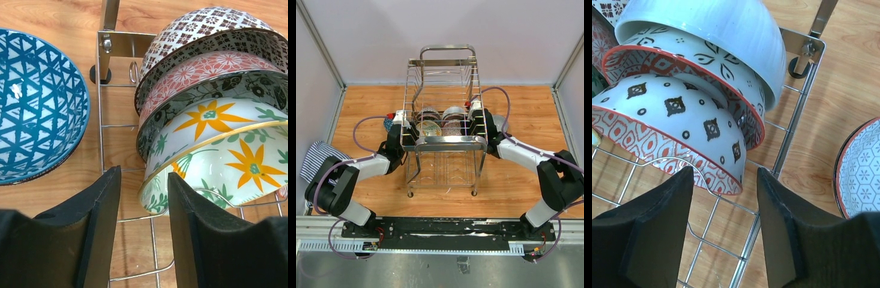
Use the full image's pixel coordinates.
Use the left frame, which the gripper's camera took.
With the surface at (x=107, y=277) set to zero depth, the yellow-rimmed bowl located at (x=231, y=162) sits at 0.09 meters.
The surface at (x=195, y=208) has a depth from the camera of 0.09 meters.
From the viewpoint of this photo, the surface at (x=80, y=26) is 0.27 meters away.
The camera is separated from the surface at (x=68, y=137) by 0.18 meters.
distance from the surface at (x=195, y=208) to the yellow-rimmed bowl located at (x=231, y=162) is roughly 0.13 meters
